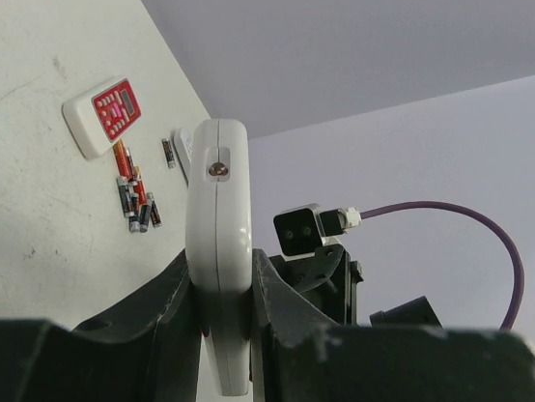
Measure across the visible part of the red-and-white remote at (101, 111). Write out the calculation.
True size ~ 5.1 cm
Edge pixels: (91, 90), (116, 140)
Size in pixels = sqrt((116 - 91)**2 + (140 - 90)**2) = 56 px
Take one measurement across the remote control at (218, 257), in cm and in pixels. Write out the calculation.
True size ~ 1.7 cm
Edge pixels: (186, 257), (251, 257)
Size in pixels = 251 - 186 = 65 px
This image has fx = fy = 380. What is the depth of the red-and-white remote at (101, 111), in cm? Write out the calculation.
Distance = focal length * true size / size in pixels = 380 * 5.1 / 56 = 34.6 cm
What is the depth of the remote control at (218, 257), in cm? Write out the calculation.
Distance = focal length * true size / size in pixels = 380 * 1.7 / 65 = 9.9 cm
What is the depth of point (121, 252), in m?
0.374
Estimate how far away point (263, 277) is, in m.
0.113
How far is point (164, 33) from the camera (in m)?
0.660
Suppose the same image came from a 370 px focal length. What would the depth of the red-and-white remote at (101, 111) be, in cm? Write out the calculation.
Distance = focal length * true size / size in pixels = 370 * 5.1 / 56 = 33.7 cm
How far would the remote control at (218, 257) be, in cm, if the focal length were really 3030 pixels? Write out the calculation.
Distance = focal length * true size / size in pixels = 3030 * 1.7 / 65 = 79.2 cm
